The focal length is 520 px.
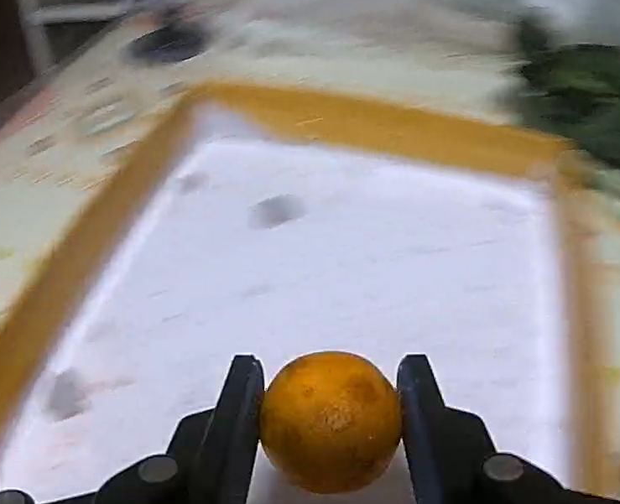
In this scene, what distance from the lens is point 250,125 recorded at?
0.313 metres

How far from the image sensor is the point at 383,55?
41.9 centimetres

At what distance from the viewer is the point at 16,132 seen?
34.6cm

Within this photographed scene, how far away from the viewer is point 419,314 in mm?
235

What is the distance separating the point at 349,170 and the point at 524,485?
24.9 centimetres

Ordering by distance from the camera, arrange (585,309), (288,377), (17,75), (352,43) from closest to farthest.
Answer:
(288,377) → (585,309) → (352,43) → (17,75)

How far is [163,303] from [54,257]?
0.057 meters

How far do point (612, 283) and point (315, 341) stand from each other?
0.554 ft

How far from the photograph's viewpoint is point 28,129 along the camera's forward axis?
348 mm

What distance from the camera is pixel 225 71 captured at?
15.86 inches

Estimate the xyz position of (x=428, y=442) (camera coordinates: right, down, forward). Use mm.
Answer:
(21, 34, 87)

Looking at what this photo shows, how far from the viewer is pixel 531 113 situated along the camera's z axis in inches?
12.29

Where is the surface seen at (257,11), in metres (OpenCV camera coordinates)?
(-0.049, -0.215, 0.426)

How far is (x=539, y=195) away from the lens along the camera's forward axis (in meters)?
0.287

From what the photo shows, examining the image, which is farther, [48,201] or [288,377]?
[48,201]

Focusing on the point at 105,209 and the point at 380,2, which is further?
the point at 380,2

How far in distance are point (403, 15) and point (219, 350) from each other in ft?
1.228

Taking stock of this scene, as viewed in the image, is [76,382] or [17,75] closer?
[76,382]

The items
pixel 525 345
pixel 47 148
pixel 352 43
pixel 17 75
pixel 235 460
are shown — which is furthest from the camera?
pixel 17 75

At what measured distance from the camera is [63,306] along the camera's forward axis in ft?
0.708

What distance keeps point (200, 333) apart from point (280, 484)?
7.8cm

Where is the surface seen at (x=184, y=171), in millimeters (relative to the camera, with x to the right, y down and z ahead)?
(-76, -48, 304)

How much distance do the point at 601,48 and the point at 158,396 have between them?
1.118 feet
